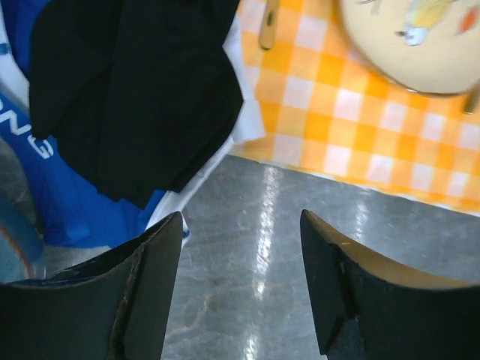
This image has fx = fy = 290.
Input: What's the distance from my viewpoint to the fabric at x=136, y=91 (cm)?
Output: 19.0 centimeters
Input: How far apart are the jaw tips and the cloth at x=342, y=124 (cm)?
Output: 17.1 centimeters
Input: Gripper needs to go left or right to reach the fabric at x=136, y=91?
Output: Left
